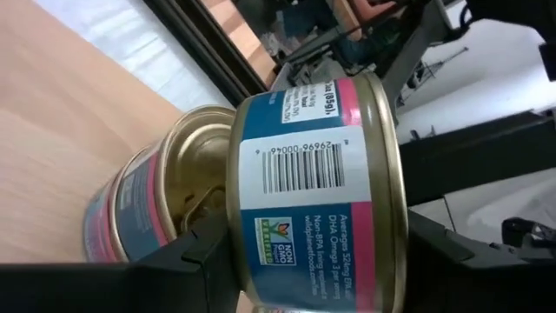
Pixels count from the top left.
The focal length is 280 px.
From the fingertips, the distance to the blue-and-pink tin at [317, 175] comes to 3.9cm.
